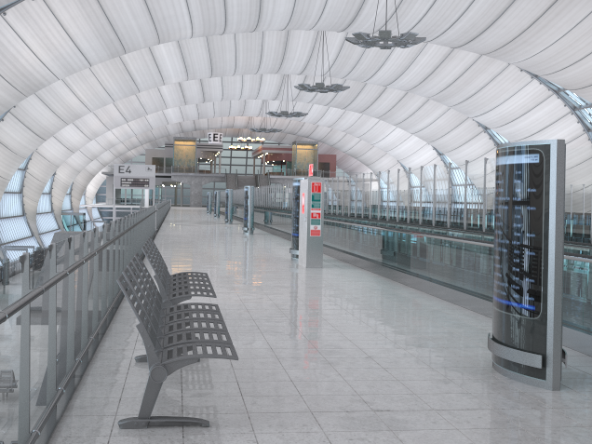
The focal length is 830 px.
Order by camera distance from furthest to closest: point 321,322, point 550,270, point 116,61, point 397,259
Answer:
1. point 116,61
2. point 397,259
3. point 321,322
4. point 550,270

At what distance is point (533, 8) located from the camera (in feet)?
148

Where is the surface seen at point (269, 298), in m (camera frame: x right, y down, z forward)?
(-0.37, 1.07, 11.61)

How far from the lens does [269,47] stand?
6213cm

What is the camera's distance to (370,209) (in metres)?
23.3

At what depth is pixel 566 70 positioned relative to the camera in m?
50.2

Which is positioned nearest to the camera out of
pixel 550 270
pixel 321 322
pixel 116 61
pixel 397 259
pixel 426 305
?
pixel 550 270

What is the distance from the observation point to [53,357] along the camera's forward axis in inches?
210

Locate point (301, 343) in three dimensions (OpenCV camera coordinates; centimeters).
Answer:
(5, 117, 802)

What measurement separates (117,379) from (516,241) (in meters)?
3.26

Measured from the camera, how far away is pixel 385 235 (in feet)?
51.1

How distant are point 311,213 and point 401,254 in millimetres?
2954

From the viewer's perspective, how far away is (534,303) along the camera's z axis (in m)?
6.32

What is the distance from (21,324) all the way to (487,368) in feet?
13.4

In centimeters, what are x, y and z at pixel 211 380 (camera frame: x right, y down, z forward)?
(-64, 120, 632)

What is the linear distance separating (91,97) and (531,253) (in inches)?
2354

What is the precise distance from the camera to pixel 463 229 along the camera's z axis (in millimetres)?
15015

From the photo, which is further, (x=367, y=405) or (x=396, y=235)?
(x=396, y=235)

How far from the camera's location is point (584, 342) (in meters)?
7.78

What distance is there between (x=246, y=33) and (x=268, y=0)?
15797 millimetres

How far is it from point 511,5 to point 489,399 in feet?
140

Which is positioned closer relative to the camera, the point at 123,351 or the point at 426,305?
the point at 123,351

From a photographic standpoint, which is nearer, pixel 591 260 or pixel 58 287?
pixel 58 287
